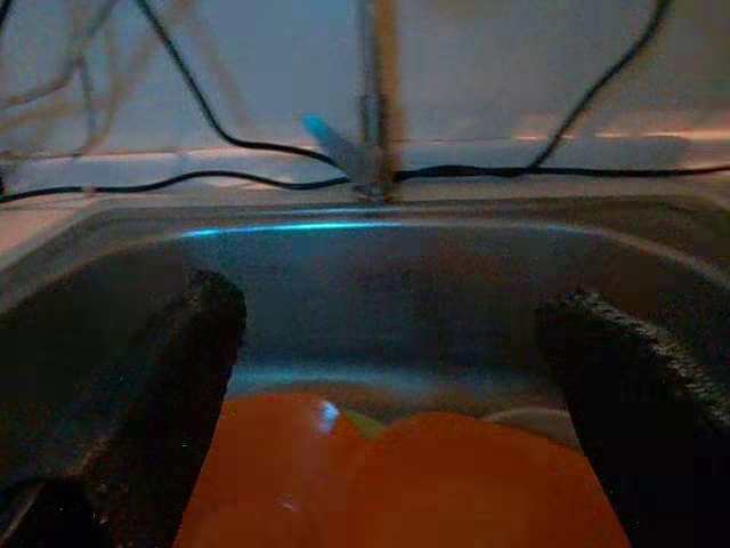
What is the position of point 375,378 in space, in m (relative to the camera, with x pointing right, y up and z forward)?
(0.010, -0.102, 0.409)

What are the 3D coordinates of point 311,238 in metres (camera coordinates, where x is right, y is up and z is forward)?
(-0.044, 0.022, 0.377)

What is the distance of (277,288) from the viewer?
1.291 ft

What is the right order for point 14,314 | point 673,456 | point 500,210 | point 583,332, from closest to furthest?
point 673,456, point 583,332, point 14,314, point 500,210

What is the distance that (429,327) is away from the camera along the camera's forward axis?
38.9 centimetres

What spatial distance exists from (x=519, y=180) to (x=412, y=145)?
4.04 inches

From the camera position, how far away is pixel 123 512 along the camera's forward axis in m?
0.06

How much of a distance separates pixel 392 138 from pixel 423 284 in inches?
5.78

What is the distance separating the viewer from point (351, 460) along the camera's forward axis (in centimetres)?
29.0

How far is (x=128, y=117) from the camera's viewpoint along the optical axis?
1.453 feet

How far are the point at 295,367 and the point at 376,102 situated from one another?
0.24m

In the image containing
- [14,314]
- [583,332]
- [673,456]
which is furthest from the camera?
[14,314]

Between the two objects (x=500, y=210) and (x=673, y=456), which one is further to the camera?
(x=500, y=210)

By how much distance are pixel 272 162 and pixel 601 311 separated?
398 mm

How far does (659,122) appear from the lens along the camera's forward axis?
394mm

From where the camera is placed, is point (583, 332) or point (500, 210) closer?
point (583, 332)

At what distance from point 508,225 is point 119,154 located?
389mm

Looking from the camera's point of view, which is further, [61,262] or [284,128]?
[284,128]

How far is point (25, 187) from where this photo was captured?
47.1cm

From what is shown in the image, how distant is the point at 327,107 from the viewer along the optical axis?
1.357 feet

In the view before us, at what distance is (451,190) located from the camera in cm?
40.5

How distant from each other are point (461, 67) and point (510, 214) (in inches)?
5.37

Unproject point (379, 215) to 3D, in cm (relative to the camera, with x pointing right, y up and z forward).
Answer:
(1.2, 4.1, 37.4)
